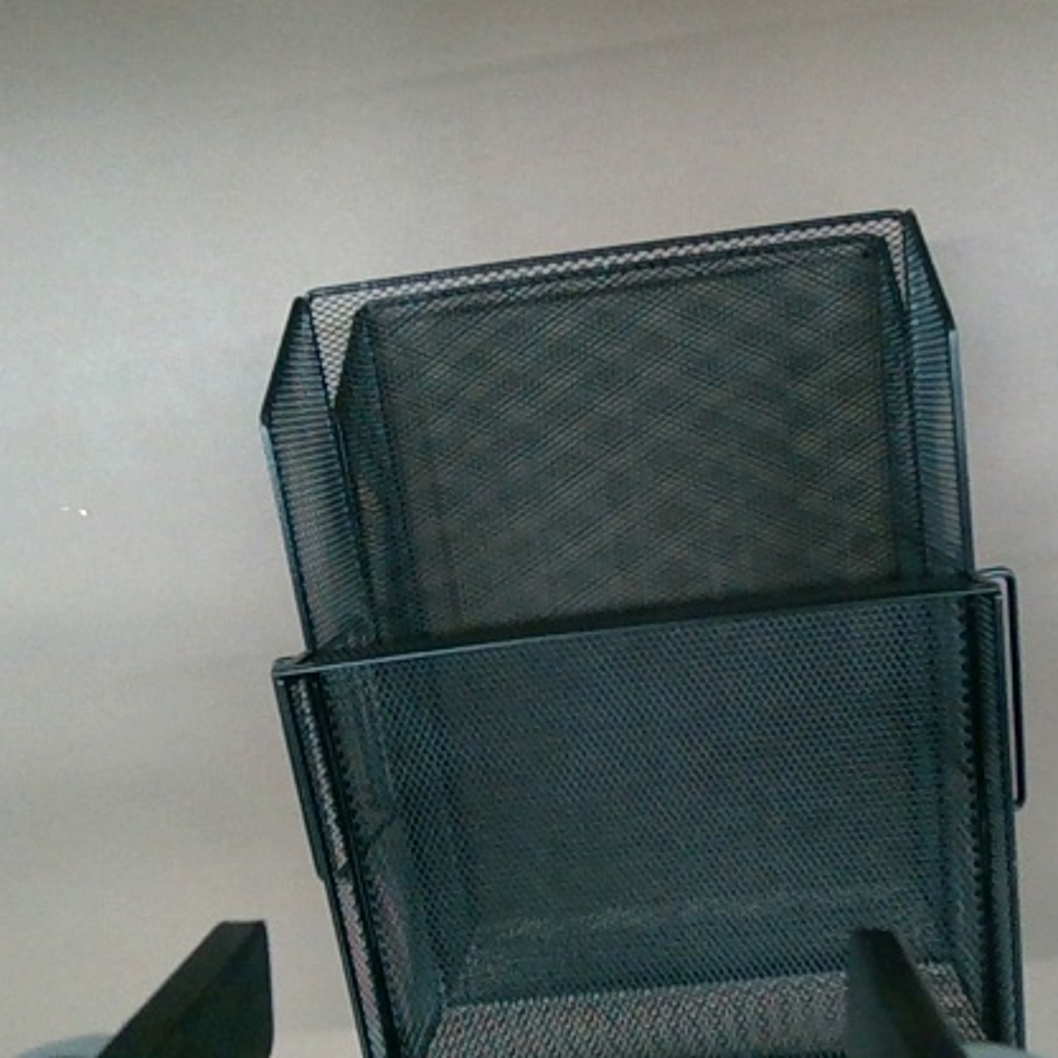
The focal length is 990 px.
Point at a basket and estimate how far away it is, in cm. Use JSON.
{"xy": [653, 696], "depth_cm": 47.8}
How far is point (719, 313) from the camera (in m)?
0.447
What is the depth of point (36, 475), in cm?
48.3
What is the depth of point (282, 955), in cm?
52.9
